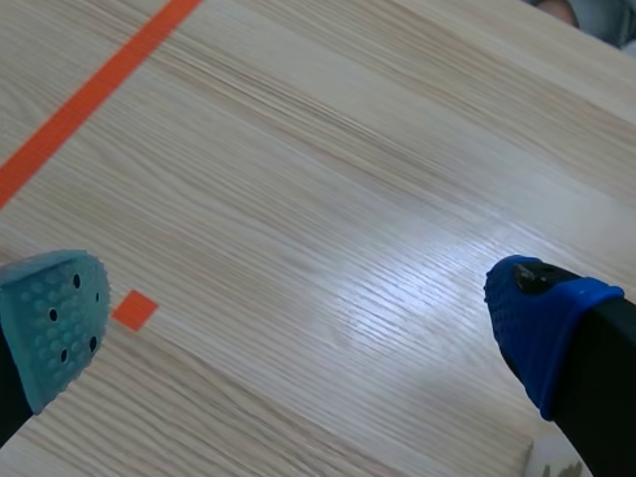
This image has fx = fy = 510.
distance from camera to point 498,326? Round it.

Roughly 11 centimeters

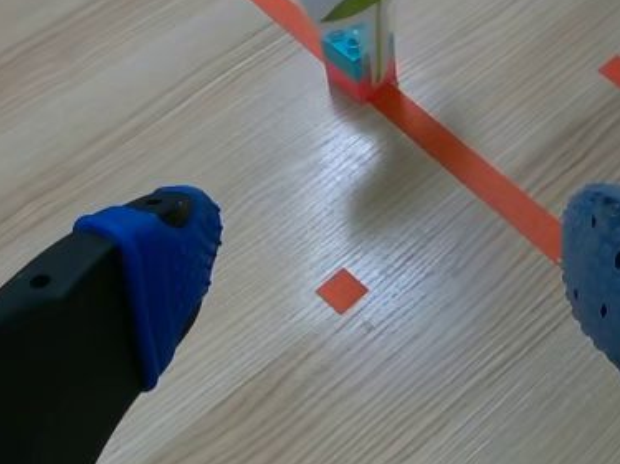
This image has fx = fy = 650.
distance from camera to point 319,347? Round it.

Roughly 33 centimeters

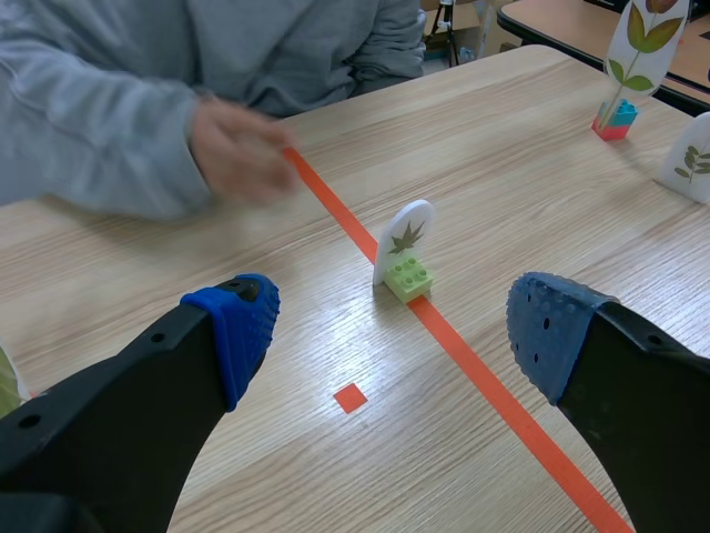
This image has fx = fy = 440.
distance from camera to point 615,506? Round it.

Roughly 30 centimeters

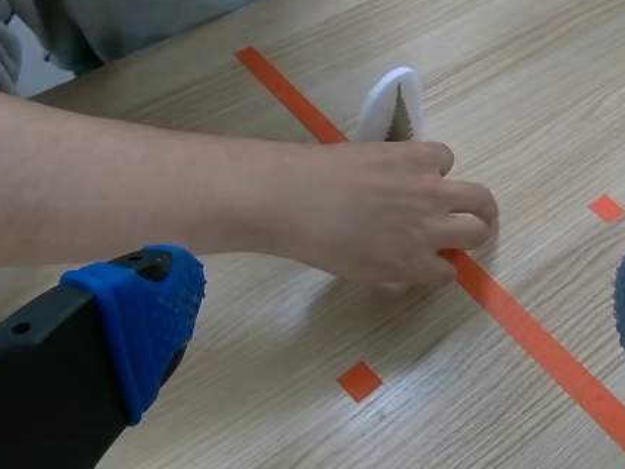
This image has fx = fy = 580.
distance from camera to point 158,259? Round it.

Roughly 11 centimeters

